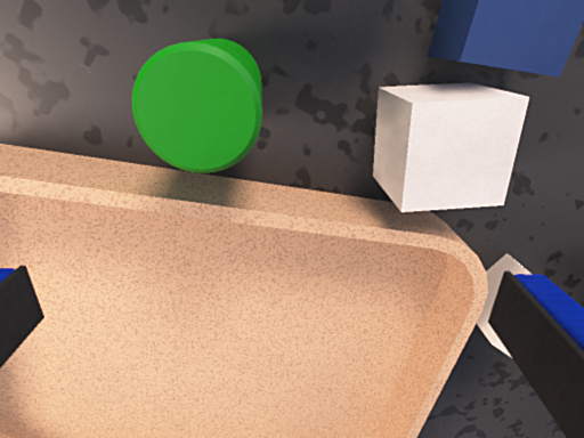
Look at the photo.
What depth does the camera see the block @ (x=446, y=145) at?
4.3 inches.

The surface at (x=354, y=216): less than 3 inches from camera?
Nope.

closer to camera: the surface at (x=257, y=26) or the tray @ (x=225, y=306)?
The surface at (x=257, y=26).

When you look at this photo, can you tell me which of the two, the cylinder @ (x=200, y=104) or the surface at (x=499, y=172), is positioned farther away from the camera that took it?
The surface at (x=499, y=172).

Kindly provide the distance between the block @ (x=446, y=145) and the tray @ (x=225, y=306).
4.4 inches.

